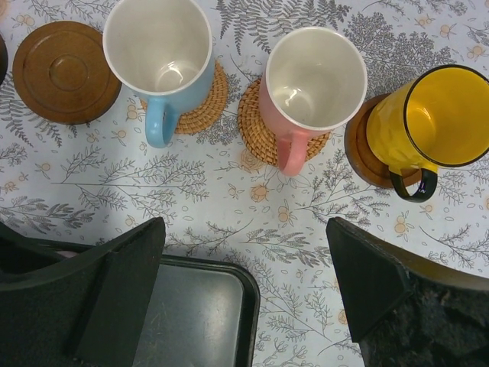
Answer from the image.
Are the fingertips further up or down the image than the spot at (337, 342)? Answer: Up
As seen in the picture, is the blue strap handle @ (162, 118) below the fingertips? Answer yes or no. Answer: No
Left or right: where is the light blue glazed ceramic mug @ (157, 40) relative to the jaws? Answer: Left
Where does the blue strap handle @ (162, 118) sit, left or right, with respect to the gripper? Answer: Left
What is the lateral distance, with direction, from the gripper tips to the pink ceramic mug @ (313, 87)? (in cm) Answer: Right: 6.9 centimeters
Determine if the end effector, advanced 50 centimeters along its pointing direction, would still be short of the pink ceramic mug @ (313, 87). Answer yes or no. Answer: No
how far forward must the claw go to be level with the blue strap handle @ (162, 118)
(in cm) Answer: 10.7 centimeters
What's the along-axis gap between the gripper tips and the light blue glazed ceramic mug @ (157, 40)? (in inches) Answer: 8.0 inches
